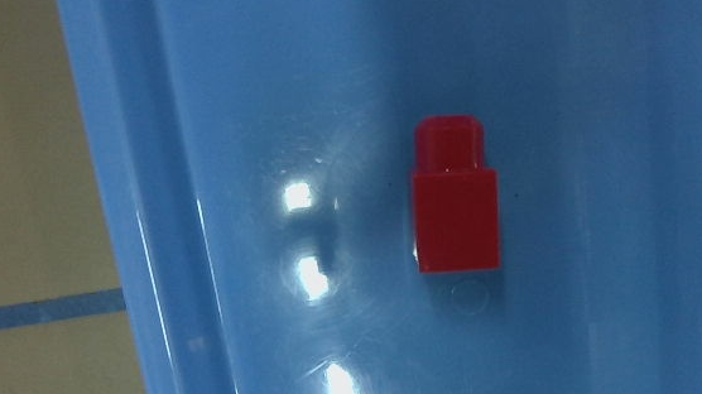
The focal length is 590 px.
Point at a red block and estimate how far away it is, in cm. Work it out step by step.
Position in the image: (456, 211)
Edges: (452, 116), (458, 271)
Span in the image = √((458 − 452)² + (271 − 116)²) = 155 px
Physical span ≈ 5.8 cm
Depth = focal length × physical span ÷ span in the image = 590 × 5.8 ÷ 155 = 22.1 cm
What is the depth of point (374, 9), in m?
0.227
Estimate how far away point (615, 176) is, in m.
0.246
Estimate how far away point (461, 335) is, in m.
0.256
